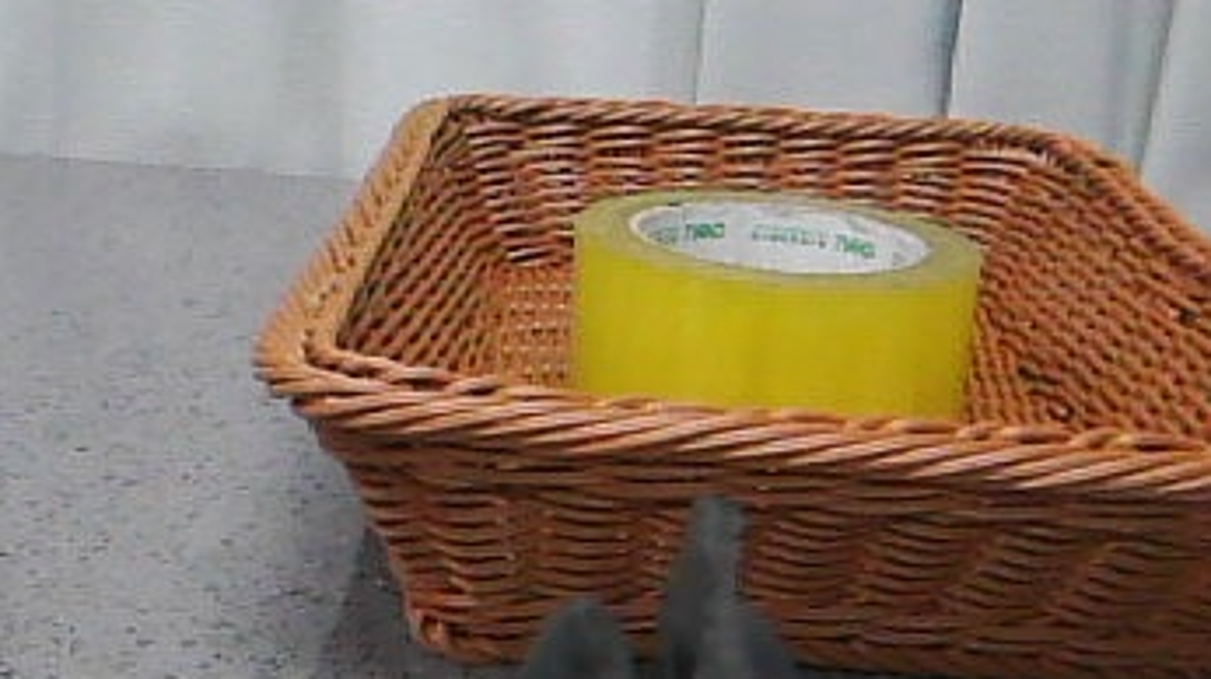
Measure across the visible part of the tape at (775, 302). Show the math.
Real size ~ 10.5 cm
Edge pixels: (574, 289), (976, 316)
Size in the image = sqrt((976 - 574)**2 + (316 - 289)**2) = 403 px
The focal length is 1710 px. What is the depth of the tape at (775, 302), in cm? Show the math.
Distance from the camera = focal length * real size / size in the image = 1710 * 10.5 / 403 = 44.6 cm
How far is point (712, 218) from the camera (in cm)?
50.4
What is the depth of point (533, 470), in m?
0.316
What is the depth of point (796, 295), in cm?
41.8
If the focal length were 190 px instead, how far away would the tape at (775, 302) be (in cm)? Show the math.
Distance from the camera = focal length * real size / size in the image = 190 * 10.5 / 403 = 5.0 cm
